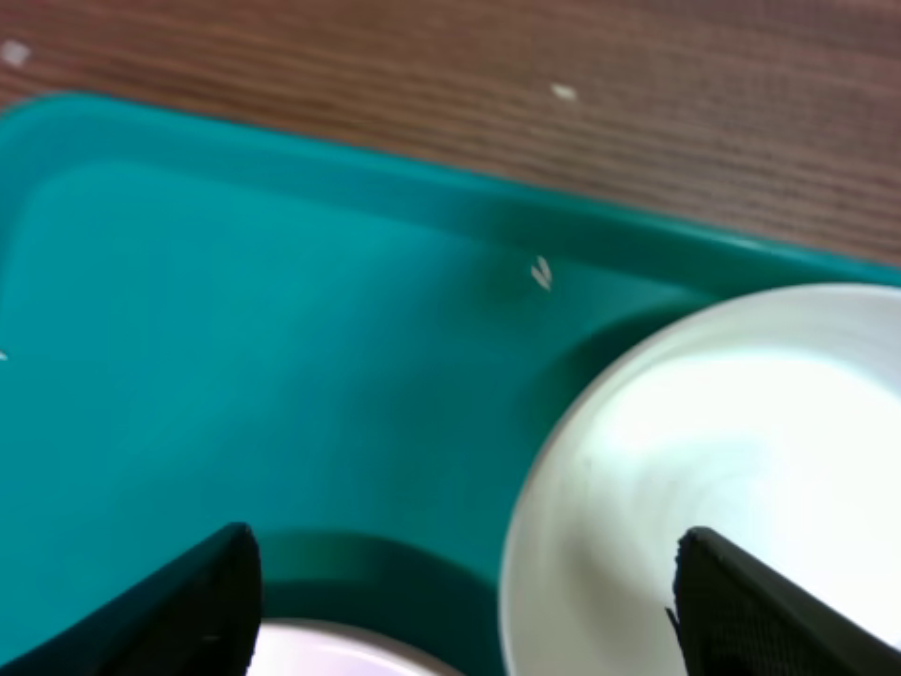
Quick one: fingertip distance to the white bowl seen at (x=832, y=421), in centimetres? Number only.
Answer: 10.7
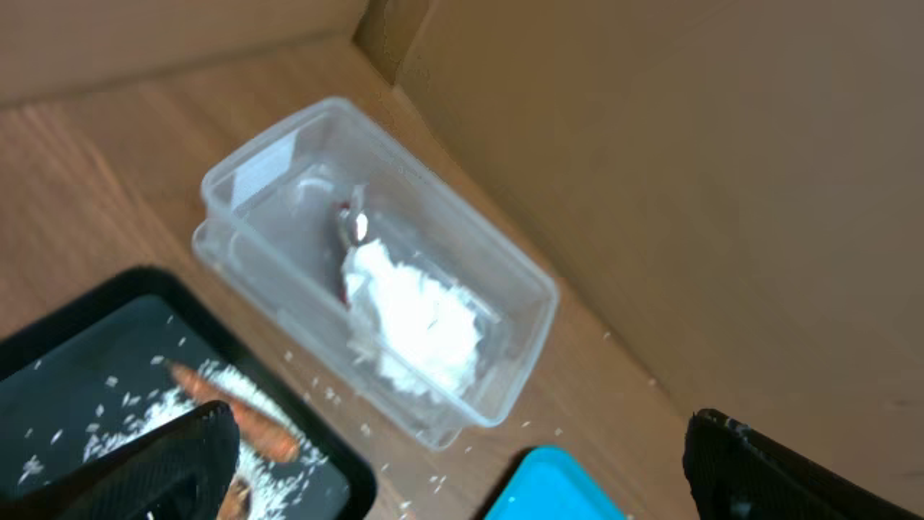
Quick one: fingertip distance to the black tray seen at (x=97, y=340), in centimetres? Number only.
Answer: 39.3
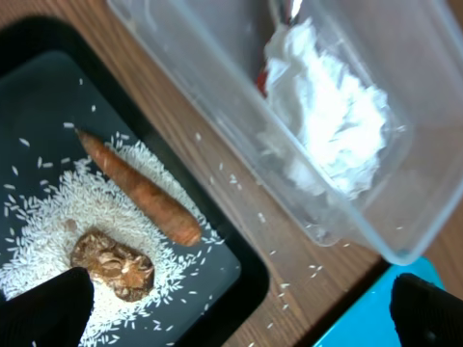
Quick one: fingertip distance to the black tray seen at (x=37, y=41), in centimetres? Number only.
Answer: 23.9
